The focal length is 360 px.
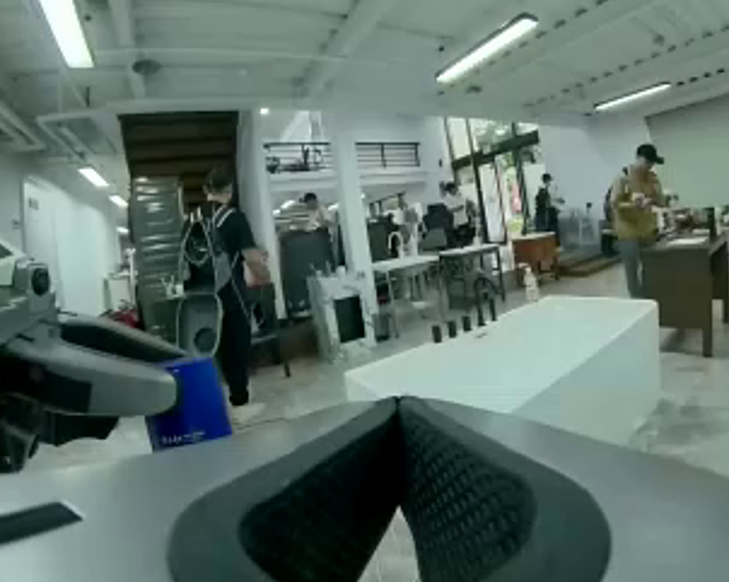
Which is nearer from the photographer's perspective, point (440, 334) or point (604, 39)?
point (440, 334)

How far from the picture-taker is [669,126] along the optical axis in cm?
399.3

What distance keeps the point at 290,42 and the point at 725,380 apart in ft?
13.452

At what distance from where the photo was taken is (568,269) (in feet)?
16.982

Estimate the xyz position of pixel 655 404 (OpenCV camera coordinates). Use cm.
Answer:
(154.4, 68.2, 163.5)

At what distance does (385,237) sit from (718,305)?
3670 mm

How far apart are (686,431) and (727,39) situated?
4.406m

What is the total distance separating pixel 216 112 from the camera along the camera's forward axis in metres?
3.864

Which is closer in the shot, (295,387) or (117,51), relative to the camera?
(117,51)

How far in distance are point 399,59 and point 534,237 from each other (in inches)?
125.47

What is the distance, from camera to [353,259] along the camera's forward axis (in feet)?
13.293

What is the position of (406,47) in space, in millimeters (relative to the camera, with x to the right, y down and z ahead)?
(365, -2316, 2992)

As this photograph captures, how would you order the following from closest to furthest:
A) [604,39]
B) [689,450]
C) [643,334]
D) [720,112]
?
[689,450] < [643,334] < [604,39] < [720,112]

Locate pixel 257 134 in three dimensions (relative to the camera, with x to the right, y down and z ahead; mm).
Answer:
(-1243, -1722, 3822)

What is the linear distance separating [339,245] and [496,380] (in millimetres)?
3358

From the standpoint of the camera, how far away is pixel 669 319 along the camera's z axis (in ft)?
6.766

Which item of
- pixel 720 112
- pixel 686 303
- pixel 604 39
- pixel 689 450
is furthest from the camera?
pixel 720 112

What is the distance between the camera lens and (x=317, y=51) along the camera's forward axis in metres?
2.971

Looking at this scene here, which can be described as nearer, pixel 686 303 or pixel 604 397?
pixel 604 397

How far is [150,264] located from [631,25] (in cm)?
545.2

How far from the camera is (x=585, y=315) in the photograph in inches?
68.20

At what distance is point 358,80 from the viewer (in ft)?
12.193

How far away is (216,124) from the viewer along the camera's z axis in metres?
3.926
